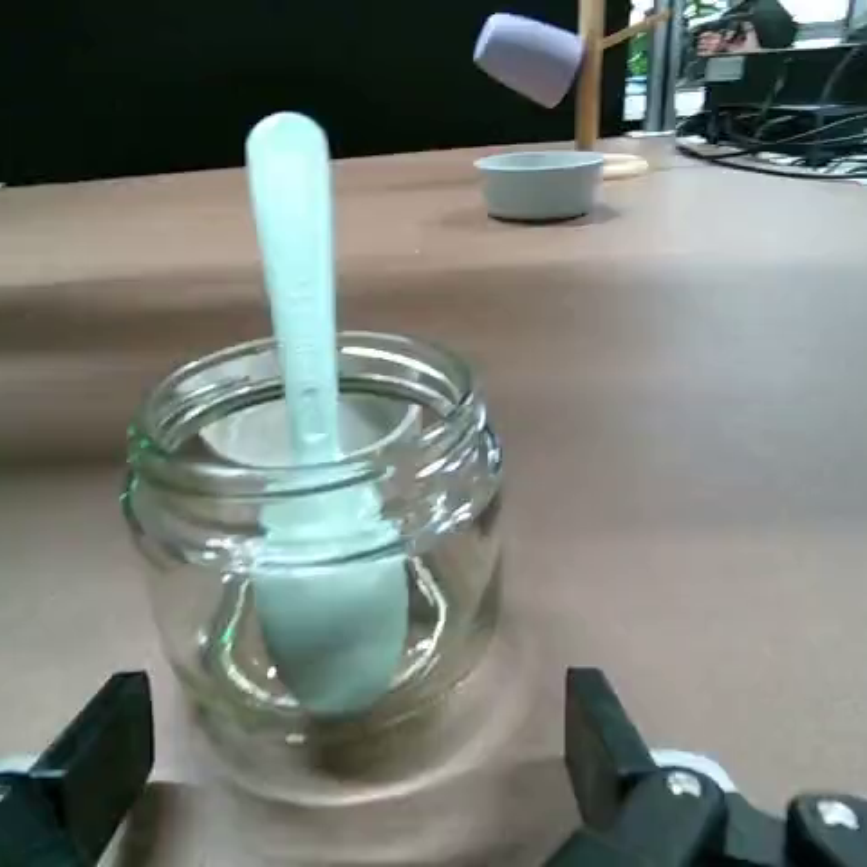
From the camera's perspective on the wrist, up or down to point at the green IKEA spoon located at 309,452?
Up
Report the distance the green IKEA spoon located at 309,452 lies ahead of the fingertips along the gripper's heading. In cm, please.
1.4 cm
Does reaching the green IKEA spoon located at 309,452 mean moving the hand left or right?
Left
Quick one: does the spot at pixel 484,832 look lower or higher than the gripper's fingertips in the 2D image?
Lower
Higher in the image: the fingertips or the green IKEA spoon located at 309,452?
The green IKEA spoon located at 309,452
